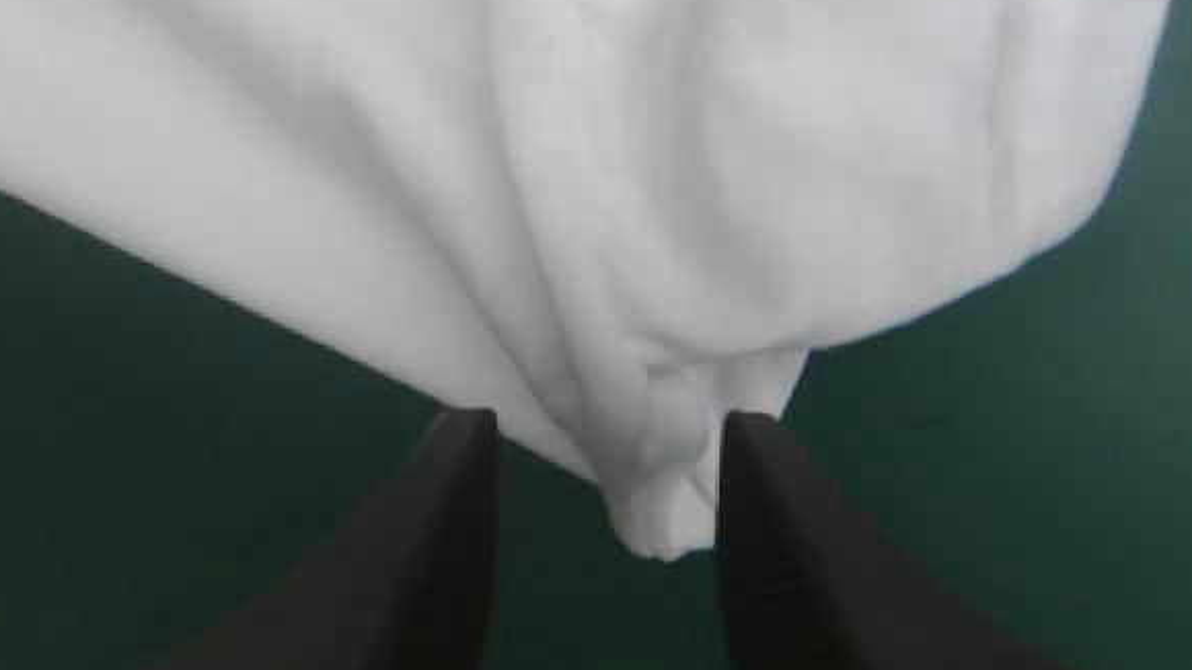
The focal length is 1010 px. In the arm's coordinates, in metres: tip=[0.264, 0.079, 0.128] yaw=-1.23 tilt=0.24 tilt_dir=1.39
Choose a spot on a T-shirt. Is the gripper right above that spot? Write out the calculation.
T-shirt: pixel (662, 523)
Where the gripper would land: (663, 346)
Error right in the picture ≈ 0.000 m
Error up in the picture ≈ -0.035 m
Picture right, in the arm's axes = (cos(yaw), sin(yaw)) = (cos(-1.23), sin(-1.23)) = (0.334, -0.942)
Picture up, in the arm's axes = (-sin(yaw), cos(yaw)) = (0.942, 0.334)
Move = error right * picture right + error up * picture up = 0.000 * (0.334, -0.942) + (-0.035) * (0.942, 0.334) = (-0.033, -0.012) m
Goal = tip + move = (0.264, 0.079) + (-0.033, -0.012) = (0.231, 0.067) m
Length of the move = sqrt((-0.033)^2 + (-0.012)^2) = 0.035 m
Lined up (within 0.02 m)? 0.035 >= 0.02, so no
